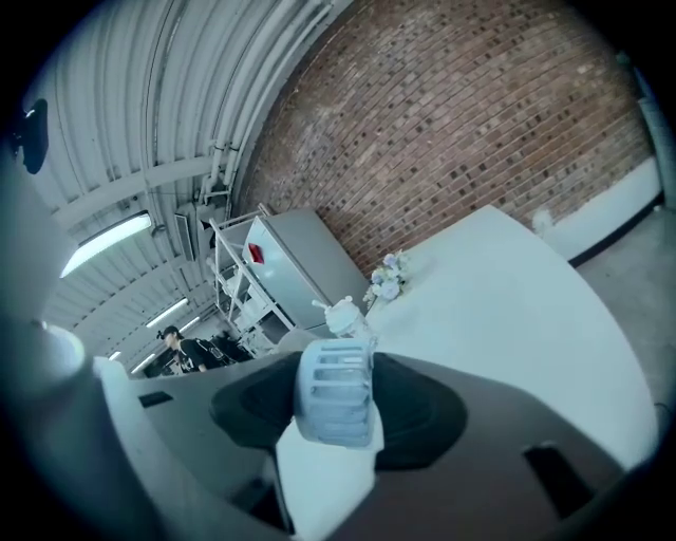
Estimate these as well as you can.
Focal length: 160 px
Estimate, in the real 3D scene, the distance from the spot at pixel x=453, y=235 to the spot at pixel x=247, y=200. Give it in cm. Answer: 233.0 centimetres.
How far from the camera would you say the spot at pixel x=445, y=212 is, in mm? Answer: 919 millimetres.
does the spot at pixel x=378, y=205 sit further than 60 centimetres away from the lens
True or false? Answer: True.
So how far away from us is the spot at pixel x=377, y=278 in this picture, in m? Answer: 0.607 metres.
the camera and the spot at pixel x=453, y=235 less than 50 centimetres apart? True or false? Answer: False.
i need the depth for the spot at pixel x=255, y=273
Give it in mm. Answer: 1309 millimetres.
